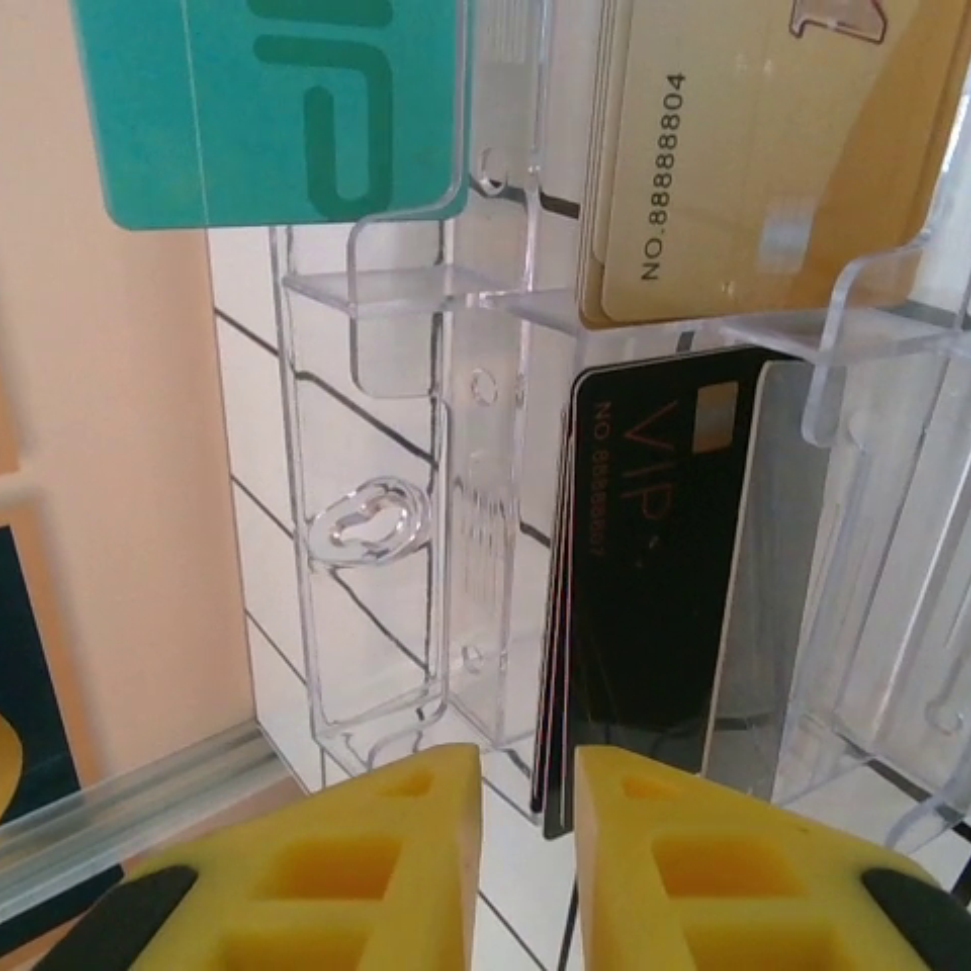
Suppose the photo is turned upside down. Does the teal card at x=243, y=112 end up nearer the bottom than the black VIP card at x=662, y=429?
[A] no
[B] yes
B
Turn the picture upside down. Is the black VIP card at x=662, y=429 now to the left or right of the teal card at x=243, y=112?
[A] left
[B] right
A
From the camera's view, which side of the black VIP card at x=662, y=429 faces away from the teal card at x=243, y=112, right or left, so a sideways reach there won't hit the teal card at x=243, y=112?
[A] right
[B] left
A
